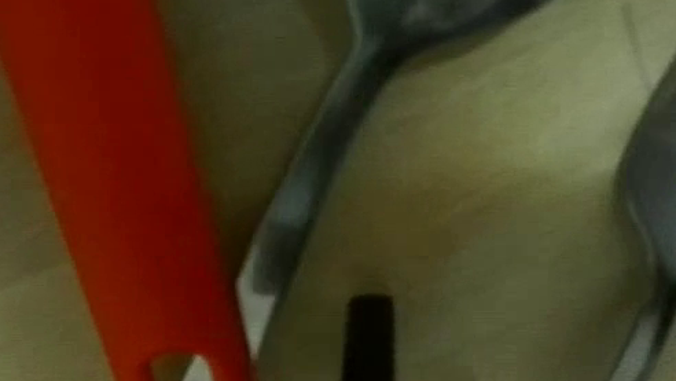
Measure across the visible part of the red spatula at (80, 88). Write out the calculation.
Physical size ≈ 2.0 cm
Opposite edges: (20, 109), (171, 58)
Size in the image = √((171 - 20)² + (109 - 58)²) = 159 px
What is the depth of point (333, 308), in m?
0.164
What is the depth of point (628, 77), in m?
0.147
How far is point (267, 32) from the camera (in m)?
0.135
